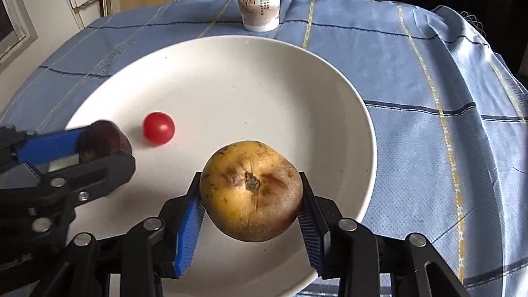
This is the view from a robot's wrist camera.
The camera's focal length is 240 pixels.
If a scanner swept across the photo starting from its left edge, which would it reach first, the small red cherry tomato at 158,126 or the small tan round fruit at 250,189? The small red cherry tomato
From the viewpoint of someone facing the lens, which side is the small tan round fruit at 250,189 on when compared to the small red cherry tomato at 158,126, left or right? Left
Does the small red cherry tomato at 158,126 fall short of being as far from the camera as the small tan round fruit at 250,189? No
